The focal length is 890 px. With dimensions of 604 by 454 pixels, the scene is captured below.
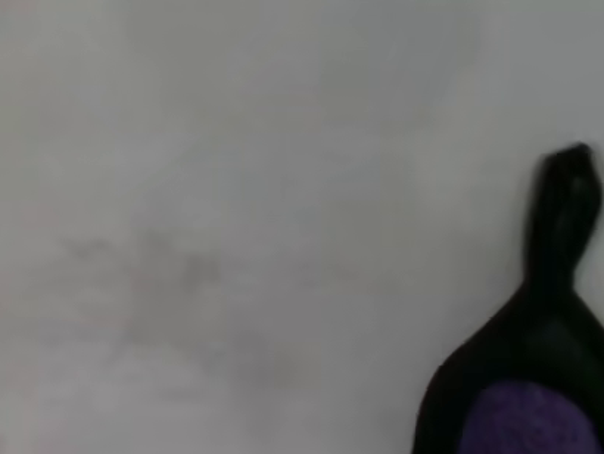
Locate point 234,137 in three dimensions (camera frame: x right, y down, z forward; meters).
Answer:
(-0.018, -0.024, 0.240)

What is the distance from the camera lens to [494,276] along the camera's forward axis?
222 mm

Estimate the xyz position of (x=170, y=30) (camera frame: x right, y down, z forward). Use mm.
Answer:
(-38, -56, 253)

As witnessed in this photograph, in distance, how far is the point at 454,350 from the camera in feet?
0.708

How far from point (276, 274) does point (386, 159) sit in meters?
0.043

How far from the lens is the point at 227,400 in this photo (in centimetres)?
21.5

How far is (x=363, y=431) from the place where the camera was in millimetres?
210

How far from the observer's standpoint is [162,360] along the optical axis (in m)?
0.219

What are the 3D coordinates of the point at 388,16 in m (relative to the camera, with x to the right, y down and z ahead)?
(0.025, -0.060, 0.251)

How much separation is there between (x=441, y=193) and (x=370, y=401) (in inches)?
2.23

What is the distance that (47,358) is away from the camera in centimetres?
22.1

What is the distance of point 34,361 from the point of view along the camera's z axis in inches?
8.71

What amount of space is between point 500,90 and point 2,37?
141 millimetres

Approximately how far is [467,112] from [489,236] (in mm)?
36

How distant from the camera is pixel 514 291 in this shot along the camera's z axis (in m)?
0.221

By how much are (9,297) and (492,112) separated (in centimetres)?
13.4

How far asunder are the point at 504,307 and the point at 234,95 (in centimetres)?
9.2

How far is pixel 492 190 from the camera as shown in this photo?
23.0 cm
